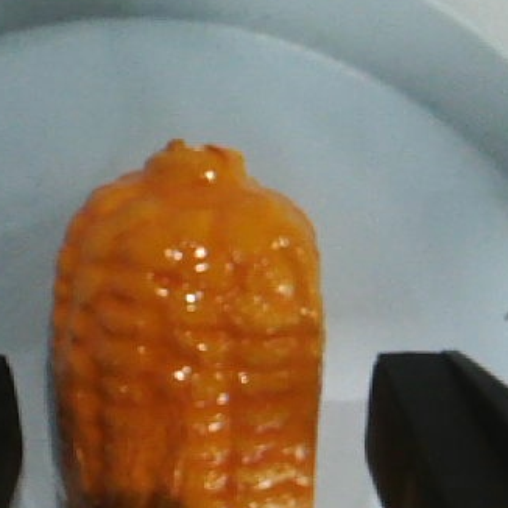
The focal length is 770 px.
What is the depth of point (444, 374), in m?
0.106
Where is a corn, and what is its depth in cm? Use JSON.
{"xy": [187, 334], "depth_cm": 10.4}
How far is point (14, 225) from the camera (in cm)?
14.1
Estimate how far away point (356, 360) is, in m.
0.150
